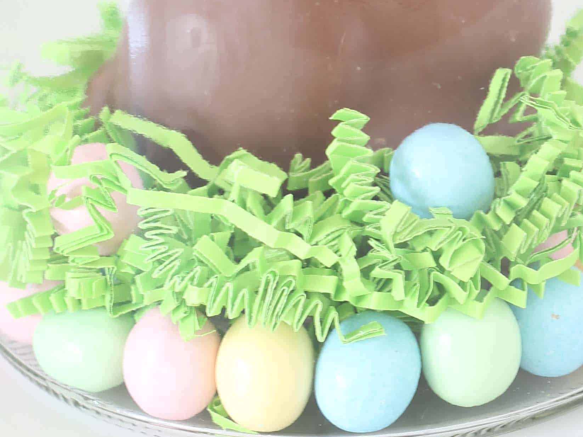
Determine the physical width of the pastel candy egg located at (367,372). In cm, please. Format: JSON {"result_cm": 2.1}
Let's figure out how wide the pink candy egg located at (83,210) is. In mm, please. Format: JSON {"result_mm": 23}
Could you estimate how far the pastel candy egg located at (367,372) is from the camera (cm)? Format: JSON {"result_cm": 64.4}
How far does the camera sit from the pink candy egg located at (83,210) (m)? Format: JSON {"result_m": 0.661}
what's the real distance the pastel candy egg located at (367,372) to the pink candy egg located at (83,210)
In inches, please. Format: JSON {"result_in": 2.8}
